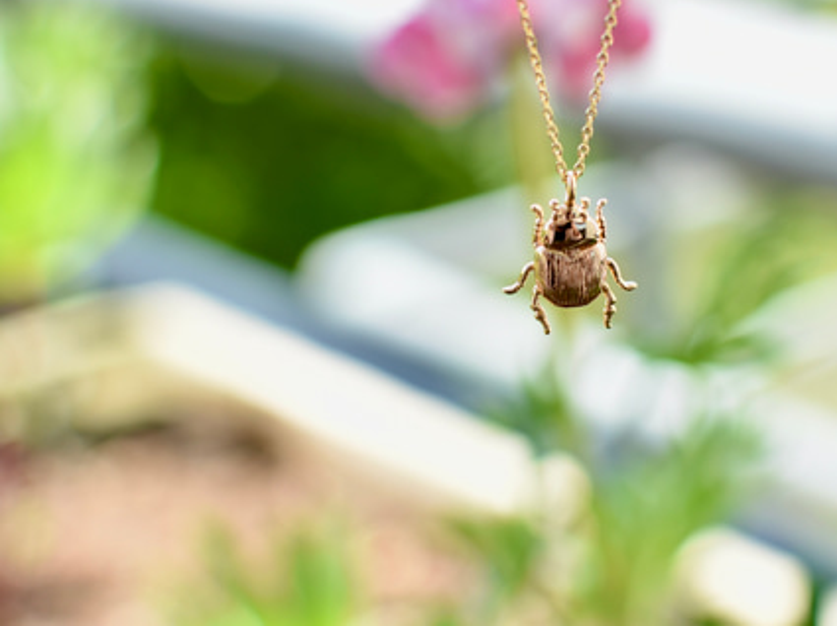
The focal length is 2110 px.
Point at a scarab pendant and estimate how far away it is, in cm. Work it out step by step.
Position in the image: (570, 258)
Edges: (548, 333), (570, 174)
Size in the image = √((570 - 548)² + (333 - 174)²) = 161 px
Actual size ≈ 1.9 cm
Depth = focal length · actual size / size in the image = 2110 · 1.9 / 161 = 24.9 cm
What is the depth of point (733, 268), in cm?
30.2
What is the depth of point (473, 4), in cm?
28.3
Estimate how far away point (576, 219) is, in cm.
25.1
